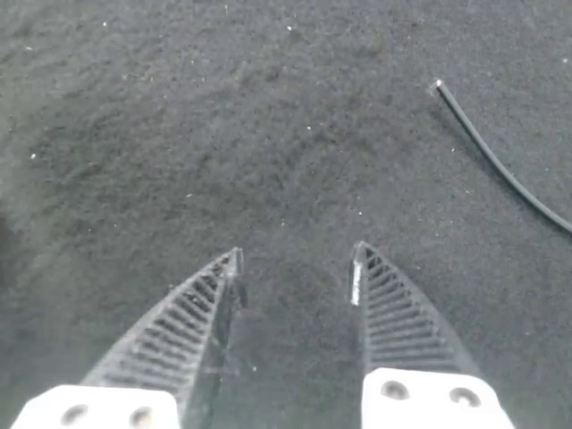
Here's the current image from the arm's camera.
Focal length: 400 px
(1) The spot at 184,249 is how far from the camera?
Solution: approx. 5.9 in
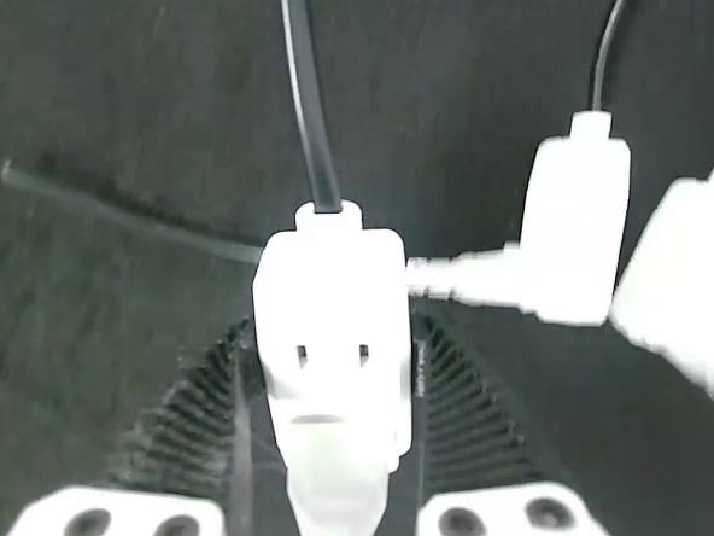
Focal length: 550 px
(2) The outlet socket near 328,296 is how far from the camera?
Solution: approx. 4.1 in
